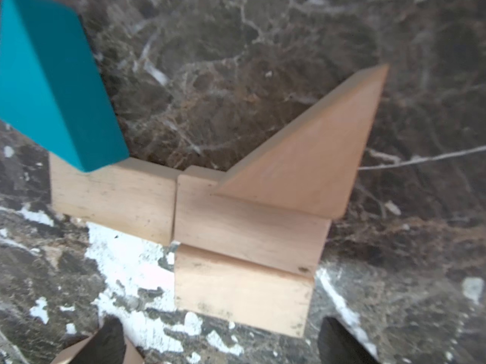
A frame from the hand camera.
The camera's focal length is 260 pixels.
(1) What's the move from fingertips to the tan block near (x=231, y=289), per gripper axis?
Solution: right: 0.4 centimetres / up: 0.1 centimetres / forward: 2.0 centimetres
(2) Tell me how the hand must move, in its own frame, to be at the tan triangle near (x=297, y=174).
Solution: right: 2.2 centimetres / up: 5.8 centimetres / forward: 0.7 centimetres
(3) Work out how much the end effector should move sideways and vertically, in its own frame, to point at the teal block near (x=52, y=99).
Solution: left: 5.7 centimetres / up: 7.4 centimetres
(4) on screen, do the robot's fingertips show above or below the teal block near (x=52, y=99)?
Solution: below
